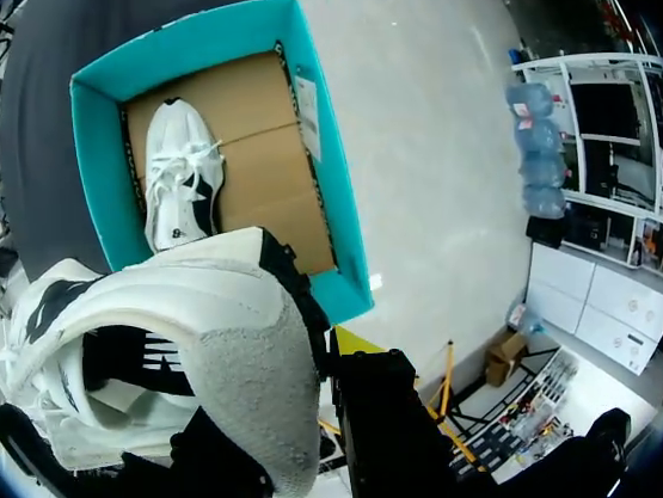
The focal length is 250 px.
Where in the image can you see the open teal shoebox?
(337, 231)

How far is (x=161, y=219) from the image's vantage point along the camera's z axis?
0.24 metres

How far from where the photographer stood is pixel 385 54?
3.571 ft

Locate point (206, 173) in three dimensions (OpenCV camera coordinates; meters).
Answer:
(-0.161, -0.097, 0.288)

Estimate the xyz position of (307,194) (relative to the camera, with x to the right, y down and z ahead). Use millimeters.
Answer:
(-38, -88, 396)

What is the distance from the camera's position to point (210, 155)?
0.940ft

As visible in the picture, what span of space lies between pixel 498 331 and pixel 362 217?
2.14m

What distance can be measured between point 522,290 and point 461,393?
4.314 feet

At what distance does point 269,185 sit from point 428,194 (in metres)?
1.25

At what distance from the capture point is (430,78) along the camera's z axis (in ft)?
3.96

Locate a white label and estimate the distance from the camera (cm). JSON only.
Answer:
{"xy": [307, 112], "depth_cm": 28.6}

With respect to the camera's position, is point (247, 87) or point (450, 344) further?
point (450, 344)

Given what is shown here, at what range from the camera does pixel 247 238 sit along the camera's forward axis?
0.11 metres

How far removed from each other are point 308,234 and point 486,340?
2574mm

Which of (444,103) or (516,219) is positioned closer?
(444,103)

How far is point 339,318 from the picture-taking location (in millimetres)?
309

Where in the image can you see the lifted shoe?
(207, 351)

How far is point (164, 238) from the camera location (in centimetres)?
24.5

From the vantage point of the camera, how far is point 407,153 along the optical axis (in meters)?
1.29

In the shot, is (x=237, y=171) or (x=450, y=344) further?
(x=450, y=344)
